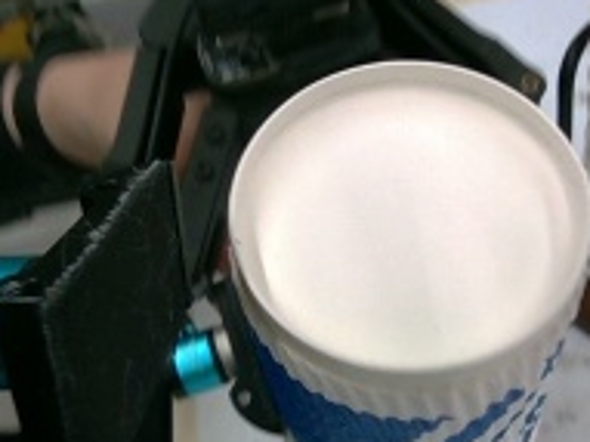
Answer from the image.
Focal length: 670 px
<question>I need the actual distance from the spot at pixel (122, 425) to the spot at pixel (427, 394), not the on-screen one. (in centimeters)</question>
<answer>About 4.6 cm, straight-line.</answer>
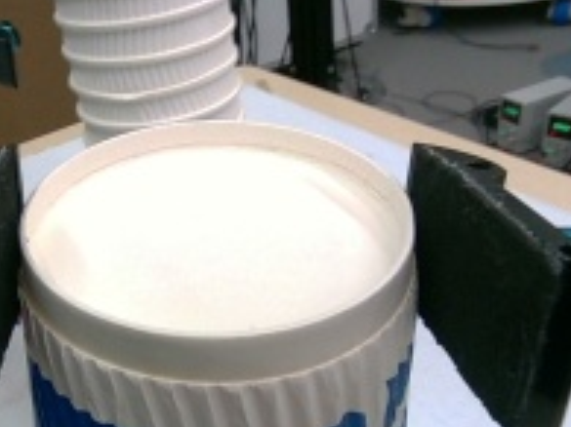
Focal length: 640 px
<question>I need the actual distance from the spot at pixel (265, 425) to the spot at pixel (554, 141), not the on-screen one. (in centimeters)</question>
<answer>About 185.9 cm, straight-line.</answer>
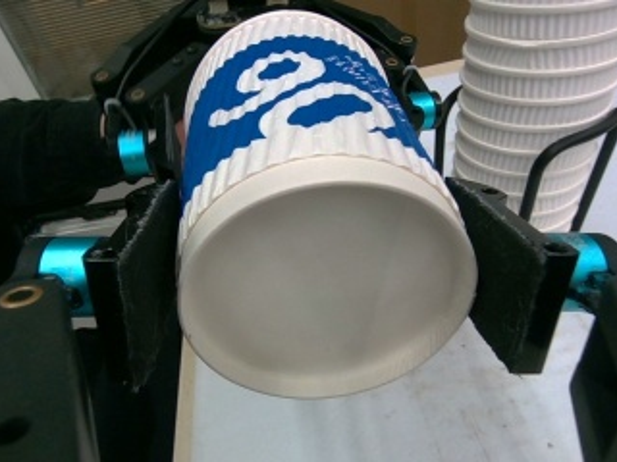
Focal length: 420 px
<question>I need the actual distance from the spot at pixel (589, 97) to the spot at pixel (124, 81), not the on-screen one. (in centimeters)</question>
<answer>About 21.8 cm, straight-line.</answer>
